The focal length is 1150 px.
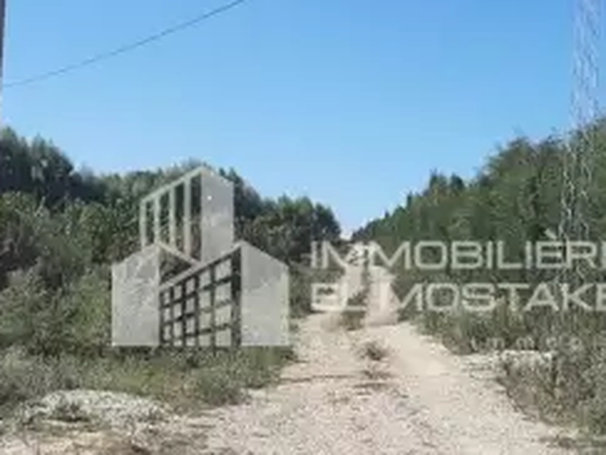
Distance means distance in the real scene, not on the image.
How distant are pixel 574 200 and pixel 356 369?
15.9ft

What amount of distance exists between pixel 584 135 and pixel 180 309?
24.0 feet

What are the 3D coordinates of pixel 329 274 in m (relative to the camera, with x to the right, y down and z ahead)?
(0.91, 1.61, 39.15)

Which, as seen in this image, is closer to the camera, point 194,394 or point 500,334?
point 194,394

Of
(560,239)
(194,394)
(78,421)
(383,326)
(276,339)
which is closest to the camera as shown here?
(78,421)

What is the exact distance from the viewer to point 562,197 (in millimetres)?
17520

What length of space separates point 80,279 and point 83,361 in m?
4.03

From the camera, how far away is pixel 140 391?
13.9 m

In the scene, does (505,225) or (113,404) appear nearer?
(113,404)

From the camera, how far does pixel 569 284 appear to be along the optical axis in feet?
51.4

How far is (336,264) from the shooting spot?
41231mm

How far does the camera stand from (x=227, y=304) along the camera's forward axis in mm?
20825

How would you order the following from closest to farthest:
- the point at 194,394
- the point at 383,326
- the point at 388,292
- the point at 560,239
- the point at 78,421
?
1. the point at 78,421
2. the point at 194,394
3. the point at 560,239
4. the point at 383,326
5. the point at 388,292

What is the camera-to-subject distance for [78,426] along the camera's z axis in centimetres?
1131

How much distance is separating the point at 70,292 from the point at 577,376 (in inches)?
345

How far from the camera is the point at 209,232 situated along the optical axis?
21774 mm

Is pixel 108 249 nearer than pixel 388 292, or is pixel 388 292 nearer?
pixel 108 249

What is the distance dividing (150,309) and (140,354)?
1.68 metres

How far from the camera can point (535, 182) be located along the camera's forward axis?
2091 cm

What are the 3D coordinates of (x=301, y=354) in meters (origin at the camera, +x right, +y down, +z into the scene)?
(-0.01, 2.33, 21.22)

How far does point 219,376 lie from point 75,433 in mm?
4141

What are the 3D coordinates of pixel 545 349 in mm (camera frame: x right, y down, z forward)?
(3594, 1808, 16853)

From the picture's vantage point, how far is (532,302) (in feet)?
61.9
